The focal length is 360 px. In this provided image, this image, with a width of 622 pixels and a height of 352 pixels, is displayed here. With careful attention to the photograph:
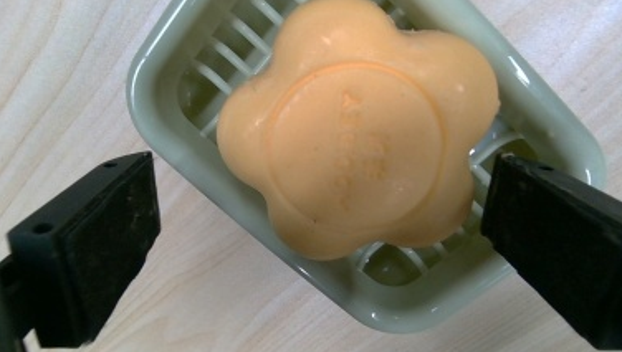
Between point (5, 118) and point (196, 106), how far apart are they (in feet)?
0.294

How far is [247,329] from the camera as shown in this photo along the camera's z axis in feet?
0.548

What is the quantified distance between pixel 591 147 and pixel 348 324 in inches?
4.47

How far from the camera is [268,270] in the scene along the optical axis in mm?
154

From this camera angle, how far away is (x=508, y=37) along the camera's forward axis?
11.6 centimetres

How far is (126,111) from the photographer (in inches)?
5.34

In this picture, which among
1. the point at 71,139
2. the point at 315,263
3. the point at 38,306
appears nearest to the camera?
the point at 38,306

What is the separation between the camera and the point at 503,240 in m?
0.088

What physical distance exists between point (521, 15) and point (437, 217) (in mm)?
78

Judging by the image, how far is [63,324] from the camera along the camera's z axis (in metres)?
0.062

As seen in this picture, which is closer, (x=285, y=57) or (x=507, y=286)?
(x=285, y=57)

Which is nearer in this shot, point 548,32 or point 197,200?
point 548,32

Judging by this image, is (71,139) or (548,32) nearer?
(548,32)

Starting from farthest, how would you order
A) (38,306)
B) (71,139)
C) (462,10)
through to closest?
(71,139) → (462,10) → (38,306)

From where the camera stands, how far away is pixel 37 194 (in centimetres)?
15.2

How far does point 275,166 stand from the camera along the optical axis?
72 mm

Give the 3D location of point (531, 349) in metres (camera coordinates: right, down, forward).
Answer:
(0.094, 0.074, 0.158)

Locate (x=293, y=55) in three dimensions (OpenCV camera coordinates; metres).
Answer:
(-0.003, -0.024, 0.070)

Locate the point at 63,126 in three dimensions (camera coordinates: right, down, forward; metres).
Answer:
(-0.100, -0.020, 0.140)

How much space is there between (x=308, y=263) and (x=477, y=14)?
0.269 ft

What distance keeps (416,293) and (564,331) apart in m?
0.082

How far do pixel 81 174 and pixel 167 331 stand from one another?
8.4 cm

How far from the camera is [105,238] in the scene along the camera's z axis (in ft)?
0.234
